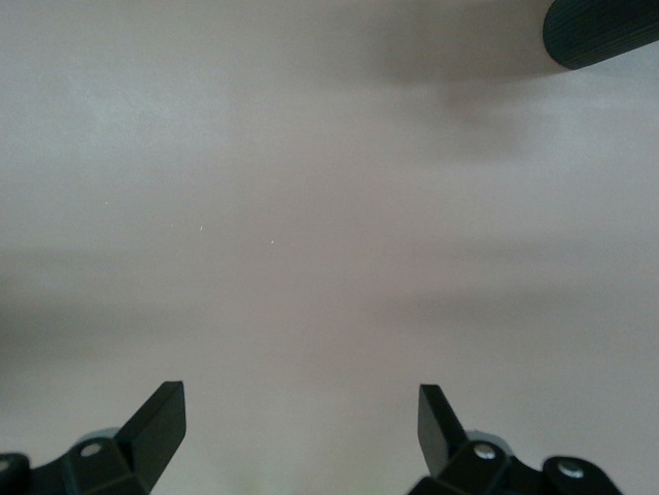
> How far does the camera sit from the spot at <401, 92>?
51.3 cm
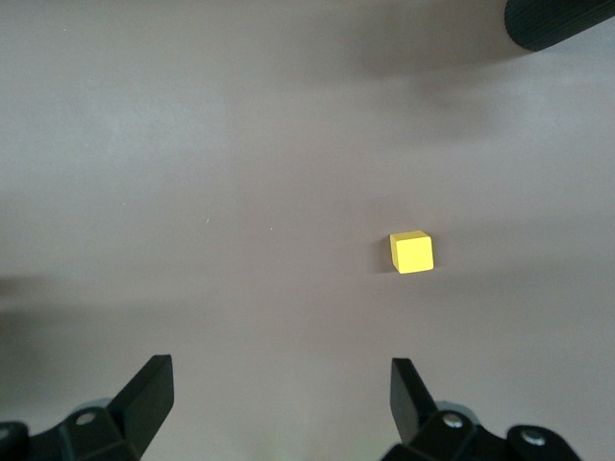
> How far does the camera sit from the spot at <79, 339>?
61.5 cm
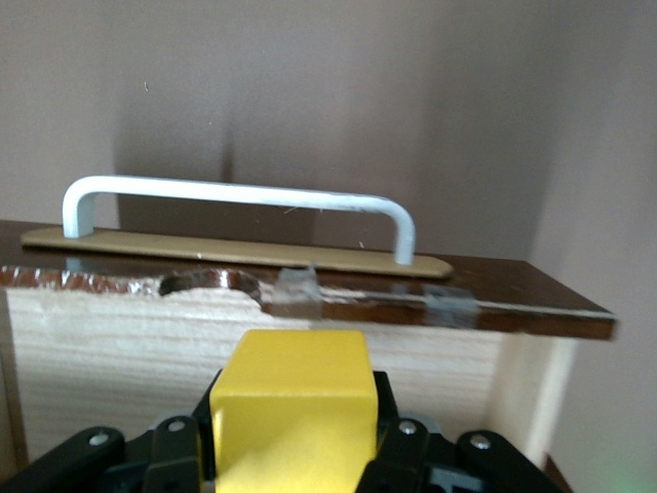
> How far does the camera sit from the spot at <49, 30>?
30.2 cm
